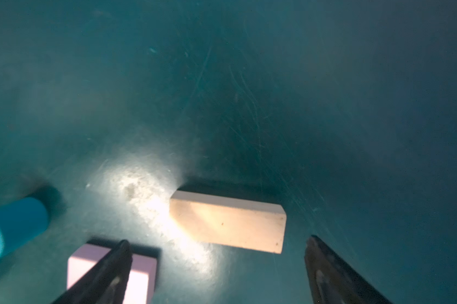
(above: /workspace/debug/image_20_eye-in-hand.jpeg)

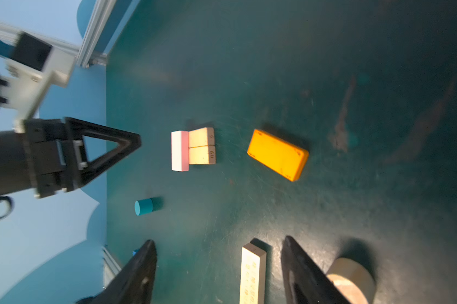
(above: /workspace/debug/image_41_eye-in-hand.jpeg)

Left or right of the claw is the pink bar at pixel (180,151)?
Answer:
left
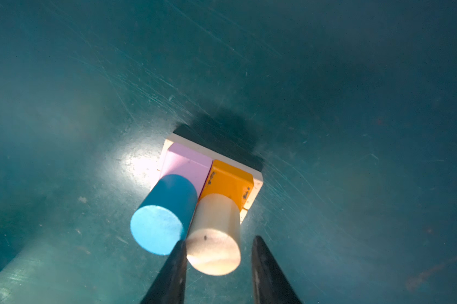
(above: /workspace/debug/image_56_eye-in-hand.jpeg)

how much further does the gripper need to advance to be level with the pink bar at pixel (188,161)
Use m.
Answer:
0.035
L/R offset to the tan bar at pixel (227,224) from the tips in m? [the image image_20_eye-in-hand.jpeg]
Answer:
right: 0.010
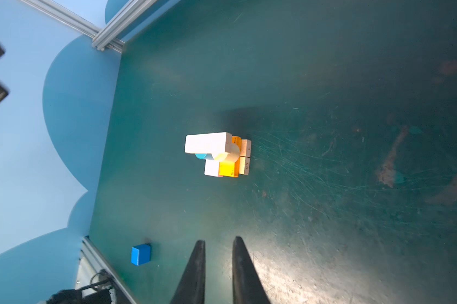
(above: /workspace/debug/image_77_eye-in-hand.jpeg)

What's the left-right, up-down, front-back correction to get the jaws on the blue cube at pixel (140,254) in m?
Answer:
left: 0.157, down: 0.293, forward: 0.194
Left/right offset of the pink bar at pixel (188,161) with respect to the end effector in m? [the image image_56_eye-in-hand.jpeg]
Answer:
left: 0.015
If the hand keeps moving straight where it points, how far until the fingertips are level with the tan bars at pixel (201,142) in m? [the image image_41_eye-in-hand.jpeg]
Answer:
0.183
